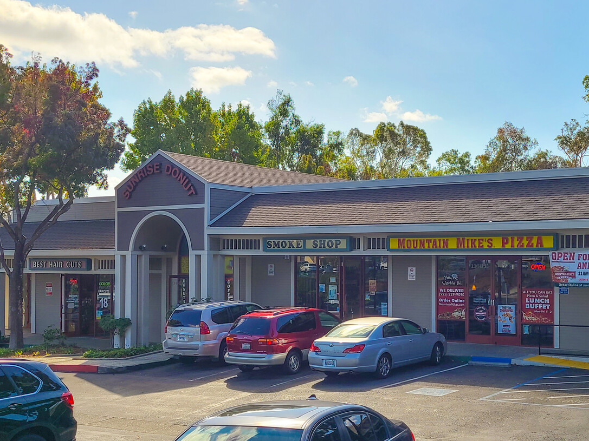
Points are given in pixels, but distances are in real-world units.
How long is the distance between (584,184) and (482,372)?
22.3 feet

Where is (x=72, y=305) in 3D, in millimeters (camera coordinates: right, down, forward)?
(-8641, 3383, 31981)

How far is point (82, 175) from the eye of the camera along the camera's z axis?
27.5m

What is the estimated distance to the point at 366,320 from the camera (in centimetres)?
1973

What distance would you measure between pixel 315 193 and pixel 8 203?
1441 cm

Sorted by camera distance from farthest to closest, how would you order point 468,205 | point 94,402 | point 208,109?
point 208,109 > point 468,205 > point 94,402

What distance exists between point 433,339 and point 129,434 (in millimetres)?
9158

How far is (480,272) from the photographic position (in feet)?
75.9

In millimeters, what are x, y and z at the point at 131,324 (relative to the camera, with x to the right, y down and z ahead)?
(-5358, 3463, 26811)

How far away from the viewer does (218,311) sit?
22.1 m

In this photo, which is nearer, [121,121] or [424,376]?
[424,376]

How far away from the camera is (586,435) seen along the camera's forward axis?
1233 centimetres

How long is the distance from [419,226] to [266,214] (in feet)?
20.0

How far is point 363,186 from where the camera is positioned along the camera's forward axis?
1054 inches

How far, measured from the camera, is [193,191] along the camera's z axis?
2677 cm

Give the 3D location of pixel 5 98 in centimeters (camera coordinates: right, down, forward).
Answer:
(-936, -395, 2718)

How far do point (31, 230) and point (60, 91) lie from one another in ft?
30.4

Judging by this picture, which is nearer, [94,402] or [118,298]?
[94,402]

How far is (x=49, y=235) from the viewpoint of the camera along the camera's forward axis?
3269cm

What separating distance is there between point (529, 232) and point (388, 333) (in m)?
5.07

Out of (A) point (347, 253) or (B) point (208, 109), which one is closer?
(A) point (347, 253)

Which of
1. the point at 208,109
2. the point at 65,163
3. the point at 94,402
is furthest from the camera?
the point at 208,109

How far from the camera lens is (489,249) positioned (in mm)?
21500
